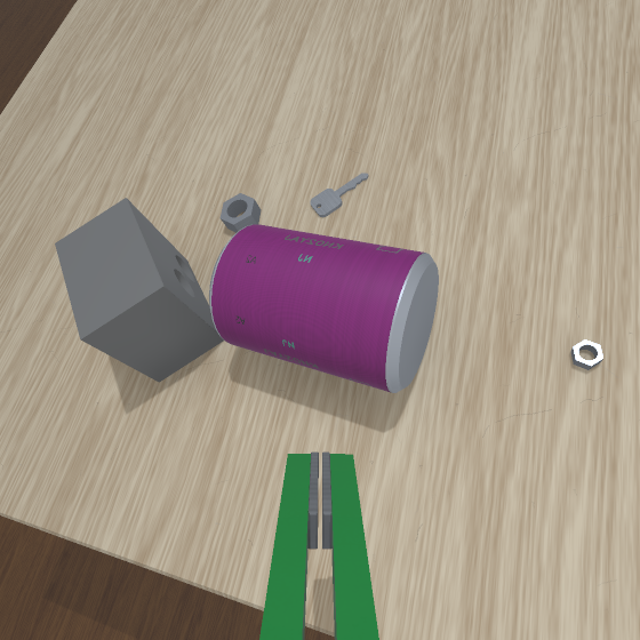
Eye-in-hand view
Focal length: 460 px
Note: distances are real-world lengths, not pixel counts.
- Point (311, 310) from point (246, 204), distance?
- Approx. 16.1 centimetres.
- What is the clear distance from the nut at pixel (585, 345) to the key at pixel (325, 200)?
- Approx. 17.8 centimetres.
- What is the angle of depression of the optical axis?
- Approx. 59°.
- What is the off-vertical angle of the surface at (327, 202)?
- Approx. 89°.
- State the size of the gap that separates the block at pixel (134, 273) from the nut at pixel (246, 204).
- Approx. 3.9 centimetres.
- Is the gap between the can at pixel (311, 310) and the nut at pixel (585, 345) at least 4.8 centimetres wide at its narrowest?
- Yes.
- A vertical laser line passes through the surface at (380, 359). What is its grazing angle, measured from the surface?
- Approx. 35°.
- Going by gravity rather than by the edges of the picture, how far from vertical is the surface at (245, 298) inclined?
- Approx. 56°.
